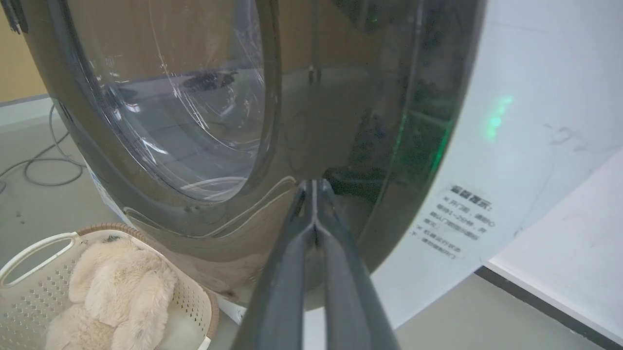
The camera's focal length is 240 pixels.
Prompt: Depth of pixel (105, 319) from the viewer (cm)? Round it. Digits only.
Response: 31

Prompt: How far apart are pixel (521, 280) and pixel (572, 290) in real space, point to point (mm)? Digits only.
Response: 125

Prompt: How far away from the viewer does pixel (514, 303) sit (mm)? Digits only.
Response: 701

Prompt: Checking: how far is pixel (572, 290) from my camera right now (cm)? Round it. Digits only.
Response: 60

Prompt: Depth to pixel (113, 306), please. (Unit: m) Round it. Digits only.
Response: 0.31

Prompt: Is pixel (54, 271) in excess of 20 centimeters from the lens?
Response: yes

